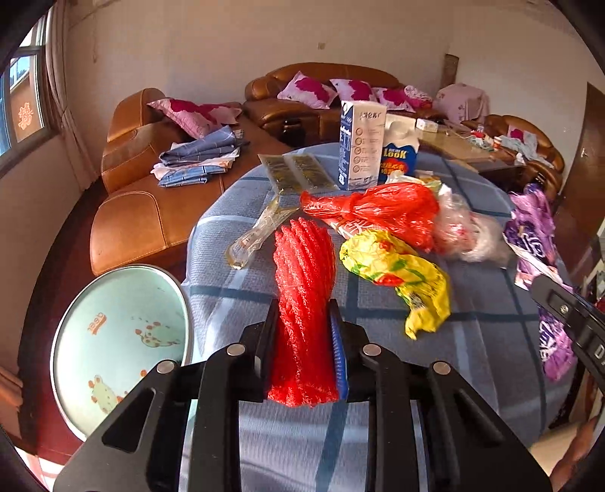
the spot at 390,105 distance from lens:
2.04 m.
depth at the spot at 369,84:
2.10 m.
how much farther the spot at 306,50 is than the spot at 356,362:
1.88 m.
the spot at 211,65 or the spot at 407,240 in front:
The spot at 407,240.
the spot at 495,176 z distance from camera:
1.00 m.
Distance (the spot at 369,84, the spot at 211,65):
1.75 m.
